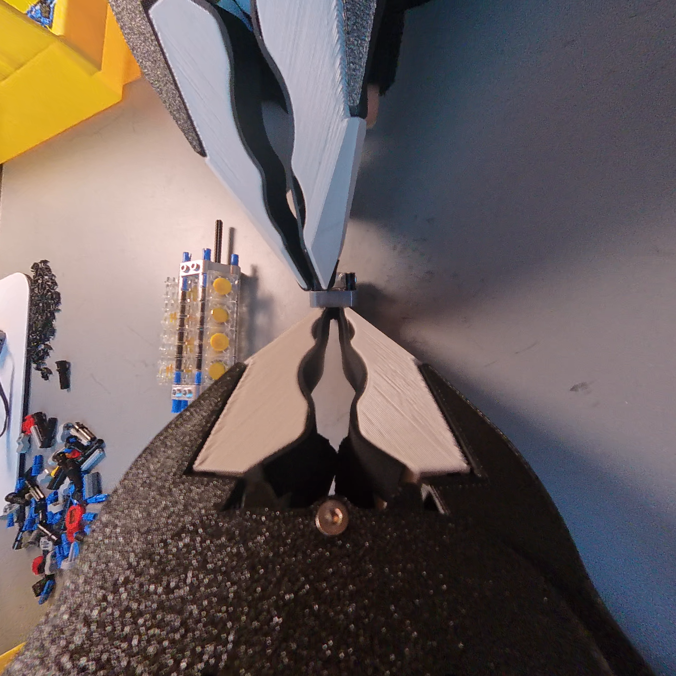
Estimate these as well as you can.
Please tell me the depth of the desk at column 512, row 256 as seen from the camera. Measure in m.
0.129 m
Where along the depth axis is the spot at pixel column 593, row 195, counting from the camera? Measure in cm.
12.0 cm
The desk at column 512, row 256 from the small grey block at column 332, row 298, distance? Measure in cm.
8.4 cm
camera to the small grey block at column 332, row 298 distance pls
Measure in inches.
5.3 in
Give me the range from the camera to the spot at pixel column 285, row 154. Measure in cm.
13.6 cm
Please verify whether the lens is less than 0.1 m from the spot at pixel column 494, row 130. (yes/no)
no
